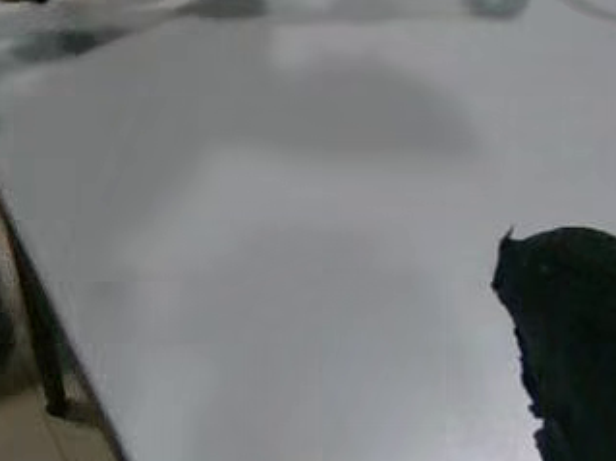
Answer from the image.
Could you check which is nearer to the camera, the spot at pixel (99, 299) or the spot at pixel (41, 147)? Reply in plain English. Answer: Closer: the spot at pixel (99, 299)
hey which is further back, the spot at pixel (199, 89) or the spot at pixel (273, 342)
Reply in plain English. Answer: The spot at pixel (199, 89) is deeper.
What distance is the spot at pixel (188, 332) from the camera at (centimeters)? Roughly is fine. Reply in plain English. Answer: It's 22cm away.
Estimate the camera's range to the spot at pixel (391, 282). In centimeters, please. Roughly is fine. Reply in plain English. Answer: 24cm from the camera.
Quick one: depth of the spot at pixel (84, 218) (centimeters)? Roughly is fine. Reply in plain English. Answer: Estimated at 25cm.
